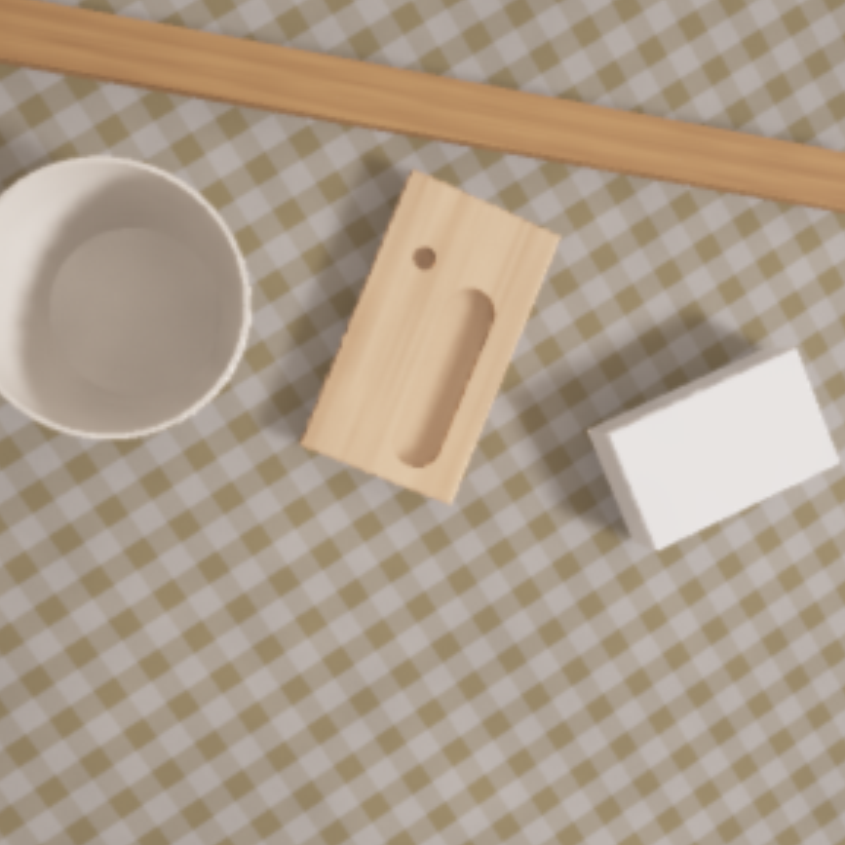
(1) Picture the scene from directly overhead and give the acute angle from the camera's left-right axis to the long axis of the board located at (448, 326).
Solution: 68°.
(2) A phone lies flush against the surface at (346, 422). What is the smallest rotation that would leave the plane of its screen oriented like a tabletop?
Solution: 0°.
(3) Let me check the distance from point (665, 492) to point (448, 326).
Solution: 8 cm.
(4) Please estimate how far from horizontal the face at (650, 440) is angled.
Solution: 0°.
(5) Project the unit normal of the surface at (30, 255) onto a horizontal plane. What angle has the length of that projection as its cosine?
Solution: 18°.
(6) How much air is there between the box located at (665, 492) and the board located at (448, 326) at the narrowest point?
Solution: 3 cm.
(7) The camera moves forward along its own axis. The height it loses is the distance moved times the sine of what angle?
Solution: 81°.
